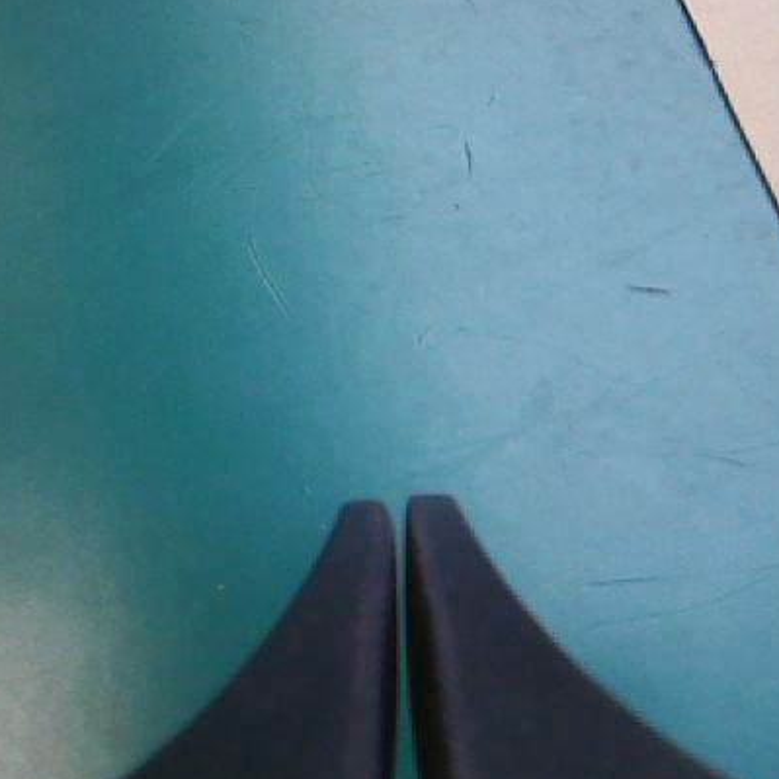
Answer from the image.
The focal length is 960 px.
Input: In the image from the wrist camera, what shift lines the gripper up on the teal-green cover located at (122, 248)?
Output: 6.0 cm left and 1.0 cm up in the gripper's frame.
Input: Compute the depth of the teal-green cover located at (122, 248) in camera coordinates.
Output: Approximately 21.5 cm.
